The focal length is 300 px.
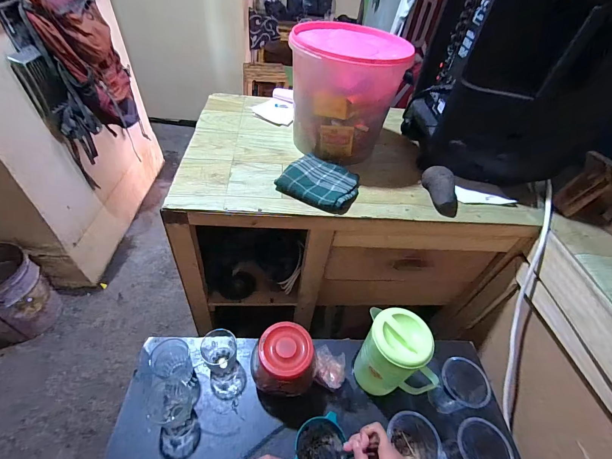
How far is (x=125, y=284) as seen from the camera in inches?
62.33

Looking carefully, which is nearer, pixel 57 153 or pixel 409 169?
pixel 409 169

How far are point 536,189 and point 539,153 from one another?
4.81 inches

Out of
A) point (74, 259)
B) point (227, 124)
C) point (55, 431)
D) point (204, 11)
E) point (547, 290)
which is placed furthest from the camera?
point (204, 11)

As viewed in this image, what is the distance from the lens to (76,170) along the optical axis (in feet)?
4.490

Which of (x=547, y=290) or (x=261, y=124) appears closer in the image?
(x=547, y=290)

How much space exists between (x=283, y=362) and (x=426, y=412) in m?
0.344

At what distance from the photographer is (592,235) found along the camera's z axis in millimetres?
629

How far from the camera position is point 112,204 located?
5.481ft

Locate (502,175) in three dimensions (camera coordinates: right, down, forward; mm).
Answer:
(441, -122, 671)

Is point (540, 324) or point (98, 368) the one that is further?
point (98, 368)

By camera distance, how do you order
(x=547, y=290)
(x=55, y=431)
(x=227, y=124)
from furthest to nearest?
(x=55, y=431) → (x=227, y=124) → (x=547, y=290)

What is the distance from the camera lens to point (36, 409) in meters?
1.175

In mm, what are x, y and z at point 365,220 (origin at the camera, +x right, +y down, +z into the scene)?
(121, -18, 609)

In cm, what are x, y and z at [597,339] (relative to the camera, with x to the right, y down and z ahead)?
(50.5, 19.1, 51.7)

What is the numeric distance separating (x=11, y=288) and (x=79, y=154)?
613 millimetres

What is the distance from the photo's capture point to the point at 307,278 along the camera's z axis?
725 millimetres

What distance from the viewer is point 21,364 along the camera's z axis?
1287mm

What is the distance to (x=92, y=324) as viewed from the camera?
1.397m

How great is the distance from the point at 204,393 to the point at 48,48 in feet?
4.430

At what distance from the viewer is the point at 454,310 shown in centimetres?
85.1

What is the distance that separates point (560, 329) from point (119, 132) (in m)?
2.085

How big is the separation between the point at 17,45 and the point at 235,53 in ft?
5.489
